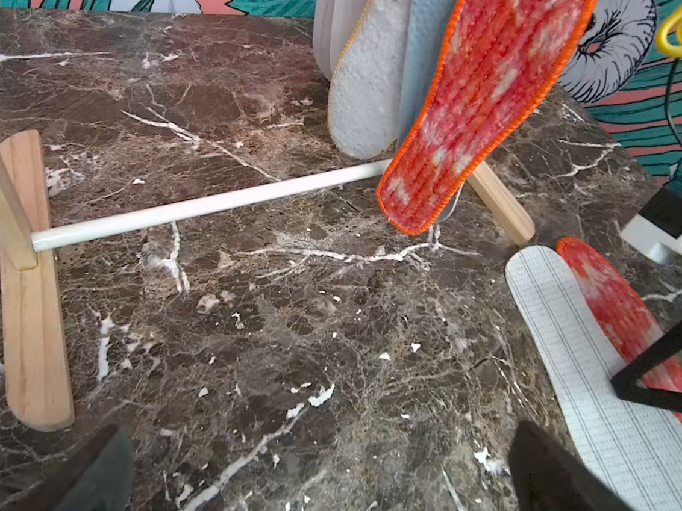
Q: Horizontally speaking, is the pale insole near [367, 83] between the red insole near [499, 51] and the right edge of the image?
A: no
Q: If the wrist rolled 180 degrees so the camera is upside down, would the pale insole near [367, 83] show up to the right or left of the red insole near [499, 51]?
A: right
